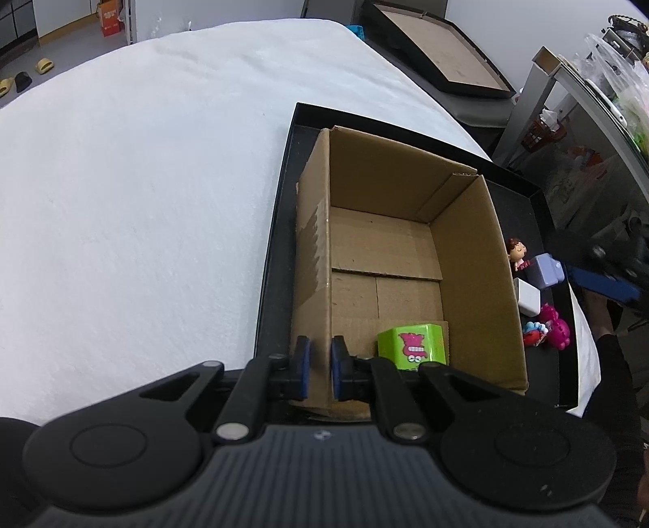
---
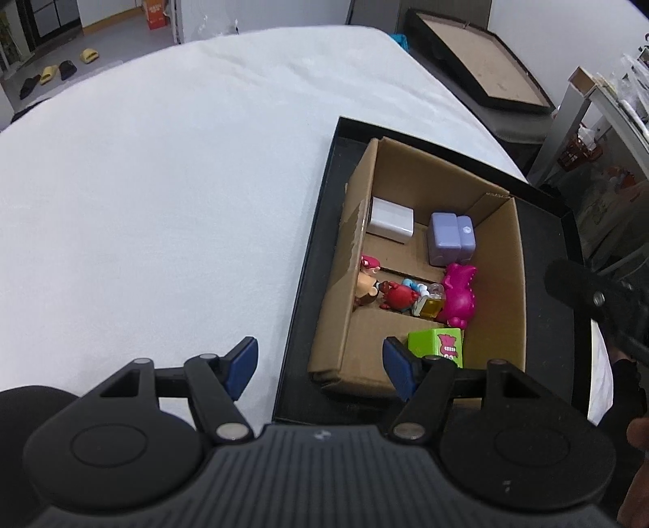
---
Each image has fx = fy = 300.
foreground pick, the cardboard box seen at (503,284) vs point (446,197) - the cardboard box seen at (503,284)
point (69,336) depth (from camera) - 0.22m
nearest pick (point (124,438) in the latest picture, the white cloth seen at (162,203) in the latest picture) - point (124,438) in the latest picture
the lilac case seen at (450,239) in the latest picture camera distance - 0.27m
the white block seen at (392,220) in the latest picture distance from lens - 0.29m
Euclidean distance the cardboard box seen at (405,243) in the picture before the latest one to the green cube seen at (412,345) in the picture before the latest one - 0.11m
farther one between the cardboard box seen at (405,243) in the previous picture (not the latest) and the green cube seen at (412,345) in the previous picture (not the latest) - the cardboard box
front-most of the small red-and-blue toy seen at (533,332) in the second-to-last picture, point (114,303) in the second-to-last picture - point (114,303) in the second-to-last picture
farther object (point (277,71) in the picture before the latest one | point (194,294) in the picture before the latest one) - point (277,71) in the picture before the latest one
